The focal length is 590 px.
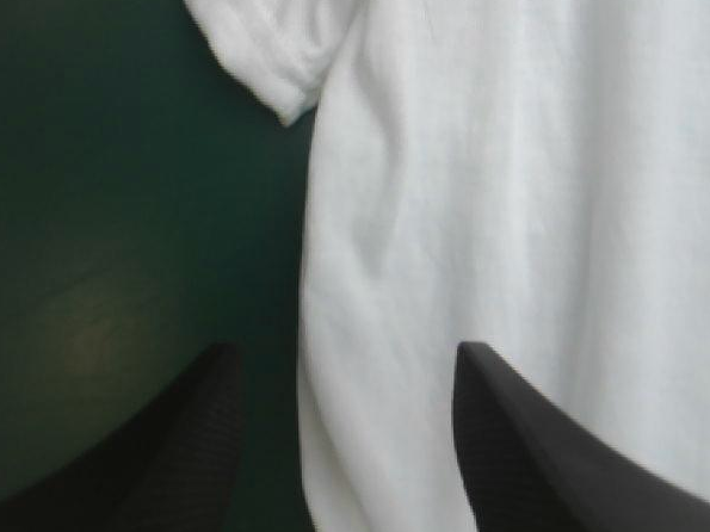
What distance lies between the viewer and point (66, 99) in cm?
17.2

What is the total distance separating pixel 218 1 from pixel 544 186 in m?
0.110

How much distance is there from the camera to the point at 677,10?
17.3 centimetres

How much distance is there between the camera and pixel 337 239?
17.6cm

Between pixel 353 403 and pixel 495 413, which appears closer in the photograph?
pixel 495 413

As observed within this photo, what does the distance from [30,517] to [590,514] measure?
59 millimetres

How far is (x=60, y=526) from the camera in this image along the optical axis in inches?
2.44

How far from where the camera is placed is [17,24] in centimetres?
17.0

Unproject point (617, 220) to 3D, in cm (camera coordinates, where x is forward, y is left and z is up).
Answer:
(17.8, -7.8, 1.4)

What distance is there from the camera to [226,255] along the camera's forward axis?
0.177 meters

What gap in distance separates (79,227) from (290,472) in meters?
0.098

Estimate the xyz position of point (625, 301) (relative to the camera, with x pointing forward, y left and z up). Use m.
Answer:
(0.180, -0.081, -0.010)

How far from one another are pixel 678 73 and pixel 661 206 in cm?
4.0

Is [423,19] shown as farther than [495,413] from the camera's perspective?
Yes

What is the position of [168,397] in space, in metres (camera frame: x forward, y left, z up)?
(0.094, 0.029, -0.021)

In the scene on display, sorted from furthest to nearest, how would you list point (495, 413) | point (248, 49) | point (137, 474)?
point (248, 49) > point (495, 413) > point (137, 474)

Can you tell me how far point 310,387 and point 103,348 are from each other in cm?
6.3

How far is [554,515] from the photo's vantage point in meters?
0.071

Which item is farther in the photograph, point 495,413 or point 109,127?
point 109,127

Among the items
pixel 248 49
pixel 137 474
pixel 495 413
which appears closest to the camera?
pixel 137 474

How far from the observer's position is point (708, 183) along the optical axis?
177mm

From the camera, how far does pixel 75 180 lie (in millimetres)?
174

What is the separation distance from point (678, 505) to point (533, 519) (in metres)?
0.018
